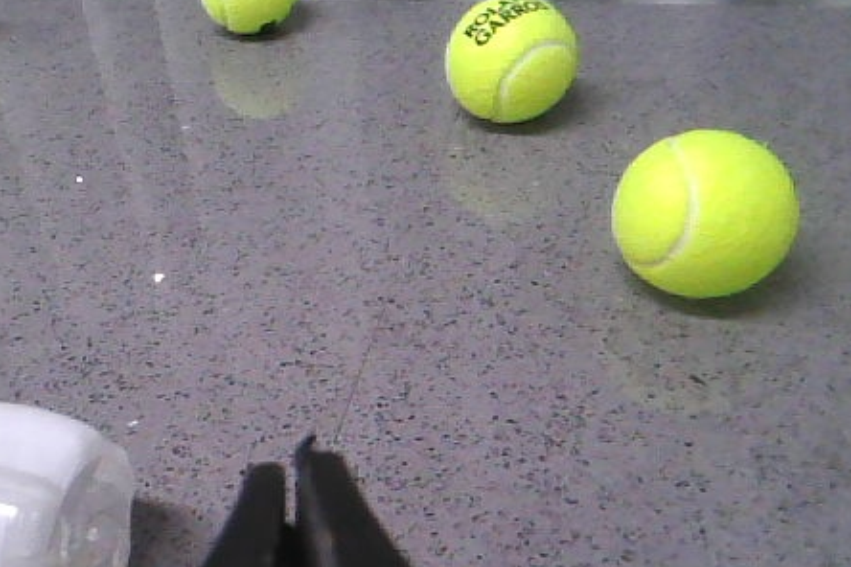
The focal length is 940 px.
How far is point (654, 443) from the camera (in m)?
0.319
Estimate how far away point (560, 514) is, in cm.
30.0
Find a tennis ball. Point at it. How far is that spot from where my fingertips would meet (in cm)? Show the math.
Where the fingertips would meet: pixel (299, 528), depth ≈ 11.7 cm
Tennis ball: pixel (512, 48), depth ≈ 47.0 cm
Ahead = object depth − fingertip depth = 47.0 − 11.7 = 35.3 cm
Right of the fingertips ≈ 10.9 cm
Down from the fingertips ≈ -14.4 cm
Distance = √(ahead² + right² + down²) = √(35.3² + 10.9² + (-14.4)²) = 39.7 cm
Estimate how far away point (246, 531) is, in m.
0.095
